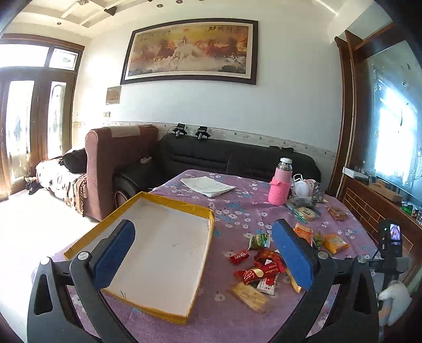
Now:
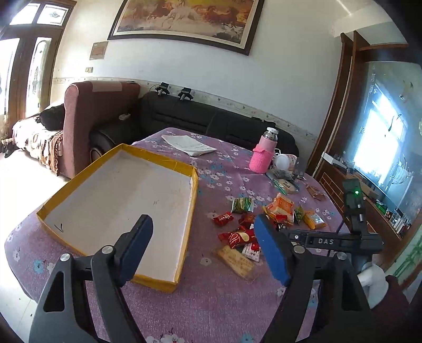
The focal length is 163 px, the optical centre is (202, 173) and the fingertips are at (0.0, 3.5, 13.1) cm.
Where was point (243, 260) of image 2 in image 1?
[257, 295]
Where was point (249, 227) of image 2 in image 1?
[264, 263]
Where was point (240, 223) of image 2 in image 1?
[255, 259]
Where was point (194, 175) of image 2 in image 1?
[210, 217]
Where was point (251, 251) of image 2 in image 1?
[265, 285]
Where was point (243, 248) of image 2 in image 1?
[257, 284]
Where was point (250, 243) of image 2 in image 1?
[265, 278]
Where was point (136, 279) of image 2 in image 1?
[151, 312]
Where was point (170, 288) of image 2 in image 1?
[183, 321]
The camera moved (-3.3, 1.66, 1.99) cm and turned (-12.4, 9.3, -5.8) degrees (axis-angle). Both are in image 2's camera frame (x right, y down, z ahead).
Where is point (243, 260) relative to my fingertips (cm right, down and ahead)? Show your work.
Match in image 1: (257, 295)
Lens distortion: too large to triangulate
Depth: about 24.2 cm
Right of the camera: about 6.9 cm
Down from the camera: about 14.8 cm
From the fingertips = (right, down, depth) - fingertips = (6.9, 14.8, 24.2) - (0.0, 3.5, 13.1) = (6.9, 11.3, 11.1) cm
Is that point where the fingertips would close? no
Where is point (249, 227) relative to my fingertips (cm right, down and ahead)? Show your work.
Match in image 1: (264, 263)
Lens distortion: too large to triangulate
Depth: about 30.5 cm
Right of the camera: about 9.3 cm
Down from the camera: about 10.9 cm
From the fingertips = (right, down, depth) - fingertips = (9.3, 10.9, 30.5) - (0.0, 3.5, 13.1) = (9.3, 7.4, 17.4) cm
Is that point where the fingertips would close? no
